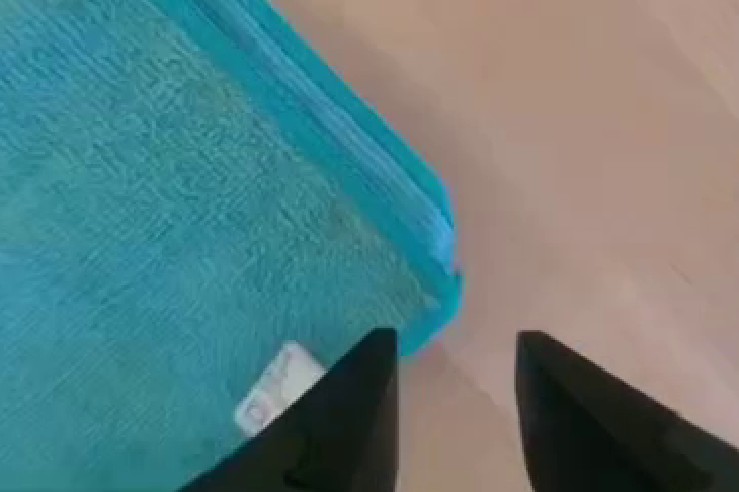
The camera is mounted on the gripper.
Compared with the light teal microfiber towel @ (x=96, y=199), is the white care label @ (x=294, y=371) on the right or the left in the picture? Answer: right
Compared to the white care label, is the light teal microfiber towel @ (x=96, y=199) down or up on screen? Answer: up
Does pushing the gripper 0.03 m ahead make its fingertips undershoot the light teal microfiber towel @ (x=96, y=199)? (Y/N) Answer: Y
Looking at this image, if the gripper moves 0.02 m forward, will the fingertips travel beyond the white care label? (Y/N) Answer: N
